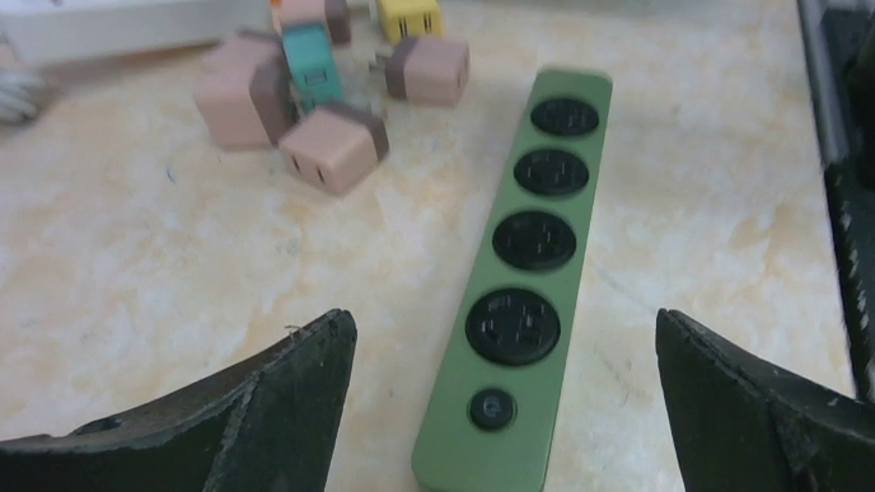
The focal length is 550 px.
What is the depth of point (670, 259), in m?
0.273
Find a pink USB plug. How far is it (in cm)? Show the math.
Location: (424, 69)
Opposite edges: (419, 36), (419, 103)
Span in pixels = 103 - 36 = 67 px
Physical span ≈ 4.3 cm
Depth = focal length · physical span / span in pixels = 550 · 4.3 / 67 = 35.3 cm
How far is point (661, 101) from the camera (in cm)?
35.7
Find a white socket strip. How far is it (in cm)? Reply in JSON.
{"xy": [98, 15], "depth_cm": 33.8}
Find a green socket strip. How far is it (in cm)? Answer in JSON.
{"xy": [480, 457], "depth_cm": 18.2}
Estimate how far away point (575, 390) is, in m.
0.229
